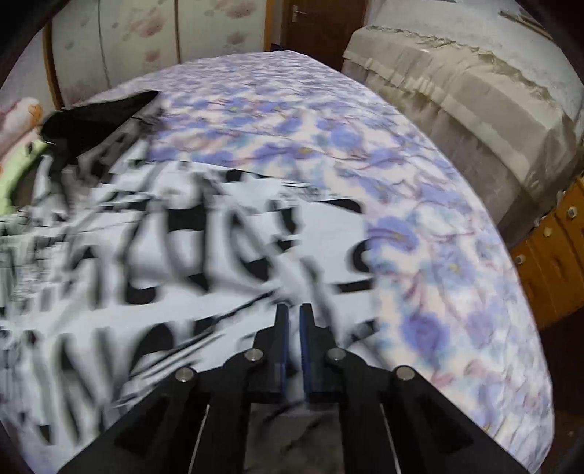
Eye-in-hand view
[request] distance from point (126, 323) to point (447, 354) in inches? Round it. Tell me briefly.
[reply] Point (447, 354) lies at a distance from point (126, 323) of about 10 inches.
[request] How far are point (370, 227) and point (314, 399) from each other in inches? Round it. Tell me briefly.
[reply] The real-world distance between point (370, 227) and point (314, 399) is approximately 6 inches.
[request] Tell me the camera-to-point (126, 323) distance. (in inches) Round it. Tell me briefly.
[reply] Point (126, 323) sits 5 inches from the camera.
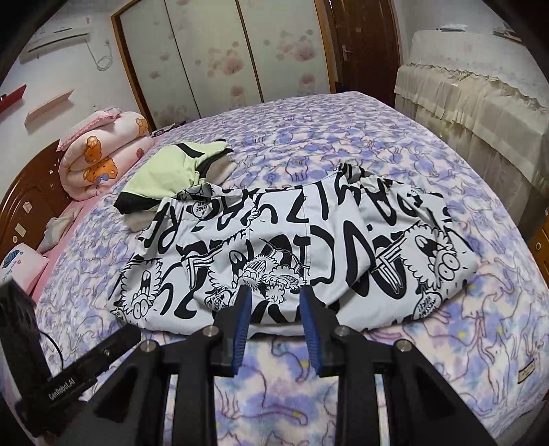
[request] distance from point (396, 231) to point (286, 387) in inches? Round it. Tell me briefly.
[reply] Point (286, 387) lies at a distance from point (396, 231) of about 11 inches.
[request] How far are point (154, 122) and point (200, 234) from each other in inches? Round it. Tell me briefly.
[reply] The real-world distance between point (154, 122) and point (200, 234) is approximately 97 inches.
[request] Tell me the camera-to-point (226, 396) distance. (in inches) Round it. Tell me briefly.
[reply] Point (226, 396) sits 8 inches from the camera.
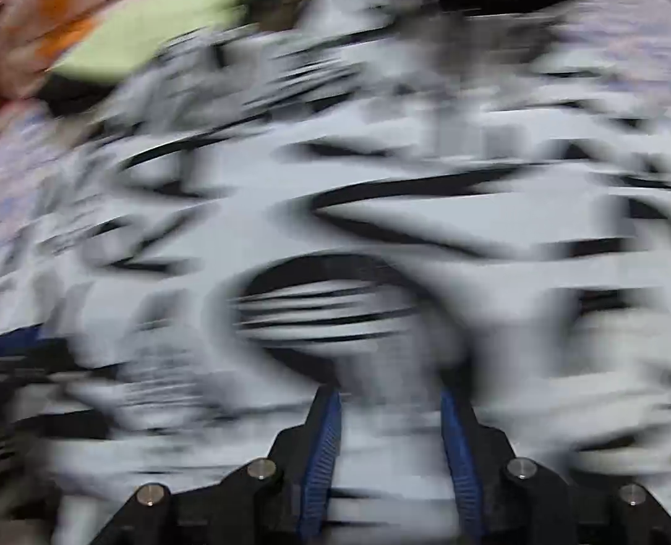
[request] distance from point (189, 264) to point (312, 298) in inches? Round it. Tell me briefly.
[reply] Point (312, 298) lies at a distance from point (189, 264) of about 3 inches.
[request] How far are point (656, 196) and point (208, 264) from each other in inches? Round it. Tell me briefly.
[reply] The real-world distance between point (656, 196) and point (208, 264) is approximately 9 inches.
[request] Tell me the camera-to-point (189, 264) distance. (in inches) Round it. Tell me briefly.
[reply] Point (189, 264) sits 7 inches from the camera.
